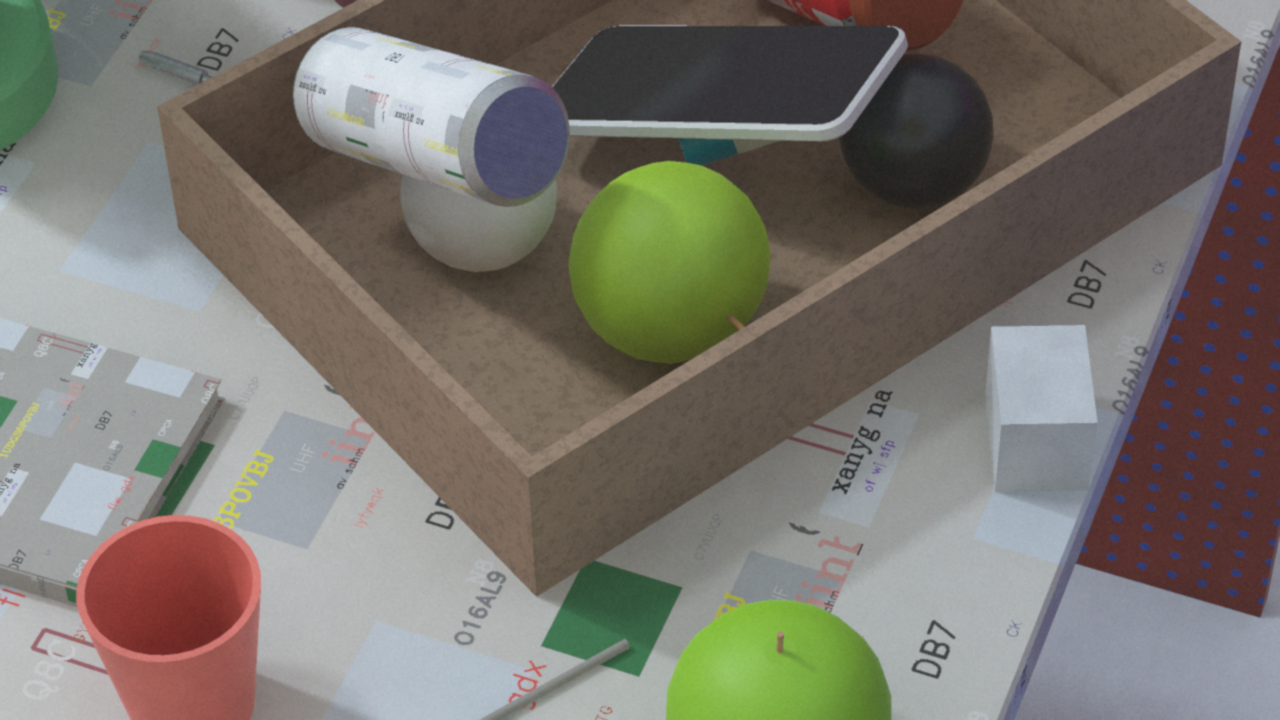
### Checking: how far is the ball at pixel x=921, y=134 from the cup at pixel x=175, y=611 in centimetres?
about 38 cm

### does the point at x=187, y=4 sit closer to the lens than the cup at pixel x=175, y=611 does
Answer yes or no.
no

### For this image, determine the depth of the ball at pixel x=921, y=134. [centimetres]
about 143 cm

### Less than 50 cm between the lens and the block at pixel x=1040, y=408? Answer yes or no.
no

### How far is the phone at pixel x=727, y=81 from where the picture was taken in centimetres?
about 145 cm

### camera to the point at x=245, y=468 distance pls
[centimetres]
about 139 cm

